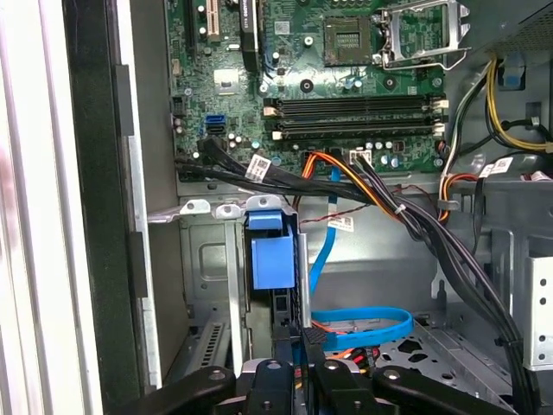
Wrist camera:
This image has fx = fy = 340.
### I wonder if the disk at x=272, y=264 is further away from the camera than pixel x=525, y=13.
Nope

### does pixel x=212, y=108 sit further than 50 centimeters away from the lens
Nope

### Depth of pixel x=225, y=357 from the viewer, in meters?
Approx. 0.257 meters

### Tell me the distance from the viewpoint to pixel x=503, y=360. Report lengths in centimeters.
Approx. 24.6 centimeters

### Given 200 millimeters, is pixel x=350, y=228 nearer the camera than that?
Nope

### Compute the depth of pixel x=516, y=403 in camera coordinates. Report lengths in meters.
Approx. 0.206 meters

